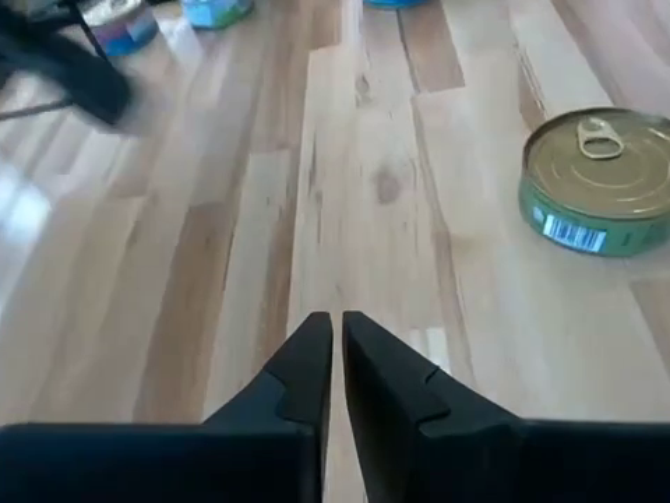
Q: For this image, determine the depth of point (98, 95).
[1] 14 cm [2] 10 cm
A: [1] 14 cm
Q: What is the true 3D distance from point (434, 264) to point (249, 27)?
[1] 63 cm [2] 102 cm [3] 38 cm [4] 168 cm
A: [3] 38 cm
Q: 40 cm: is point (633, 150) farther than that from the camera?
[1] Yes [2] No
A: [2] No
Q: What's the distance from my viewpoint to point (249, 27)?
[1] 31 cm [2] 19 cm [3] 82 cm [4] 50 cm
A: [4] 50 cm
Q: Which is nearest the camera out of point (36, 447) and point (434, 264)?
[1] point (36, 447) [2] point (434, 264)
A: [1] point (36, 447)
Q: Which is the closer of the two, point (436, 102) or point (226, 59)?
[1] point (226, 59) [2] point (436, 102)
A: [2] point (436, 102)
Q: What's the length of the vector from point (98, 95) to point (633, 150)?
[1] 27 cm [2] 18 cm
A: [1] 27 cm
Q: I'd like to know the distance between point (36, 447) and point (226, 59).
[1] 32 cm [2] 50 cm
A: [2] 50 cm
